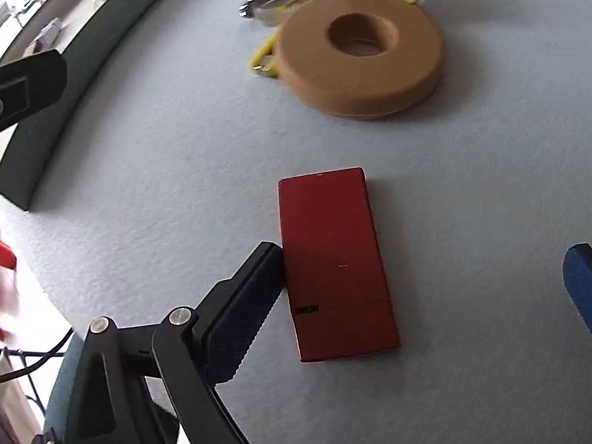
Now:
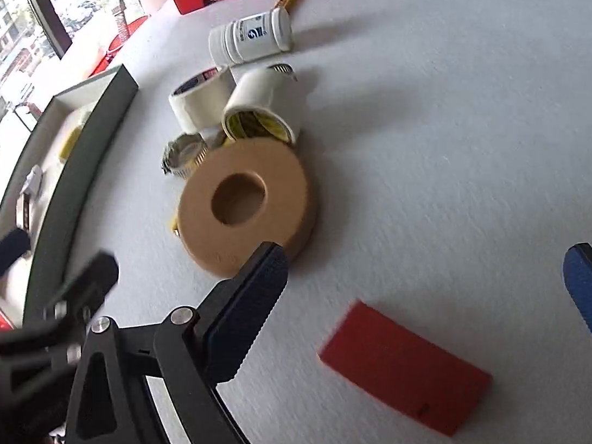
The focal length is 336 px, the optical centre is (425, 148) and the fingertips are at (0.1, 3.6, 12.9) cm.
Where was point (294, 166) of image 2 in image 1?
[425, 22]
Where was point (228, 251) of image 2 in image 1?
[347, 76]
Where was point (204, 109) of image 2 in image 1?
out of view
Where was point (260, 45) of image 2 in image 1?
out of view
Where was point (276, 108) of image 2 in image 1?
out of view
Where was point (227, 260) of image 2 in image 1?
[350, 86]
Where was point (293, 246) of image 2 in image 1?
[416, 91]
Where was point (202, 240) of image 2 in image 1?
[313, 62]
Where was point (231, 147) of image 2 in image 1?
out of view
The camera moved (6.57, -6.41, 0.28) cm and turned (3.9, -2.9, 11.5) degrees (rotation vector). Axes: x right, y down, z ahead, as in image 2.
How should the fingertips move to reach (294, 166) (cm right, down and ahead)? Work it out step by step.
In image 1: (425, 22)
Lens distortion: small
With the camera's turn undone = (425, 22) rotated by (-3.9, 2.9, -11.5) degrees = (419, 48)
Disparity in x = 419 − 294 = 125 px
Pixels from centre = 419 − 425 = -6 px
Depth = (focal length × move right − pixels from centre × move ahead) ÷ disparity = (336 × 6.57 − (-6) × 0.28) ÷ 125 = (2207.52 − (-1.68)) ÷ 125 = 2209.2 ÷ 125 = 17.7 cm
Right of the camera ≈ -7.3 cm
Down from the camera ≈ 1.0 cm
Offset = (right, down, depth) − fingertips = (-7.3, 1.0, 17.7) − (0.1, 3.6, 12.9) = (-7.4, -2.6, 4.8) cm
Between the fingers? no
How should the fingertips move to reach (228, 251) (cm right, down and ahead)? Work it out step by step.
In image 1: (347, 76)
Lens distortion: too large to triangulate
Estimated depth ≈ 13.7 cm
Right of the camera ≈ -9.6 cm
Down from the camera ≈ 5.0 cm
Offset = (right, down, depth) − fingertips = (-9.6, 5.0, 13.7) − (0.1, 3.6, 12.9) = (-9.7, 1.4, 0.8) cm
Between the fingers? no
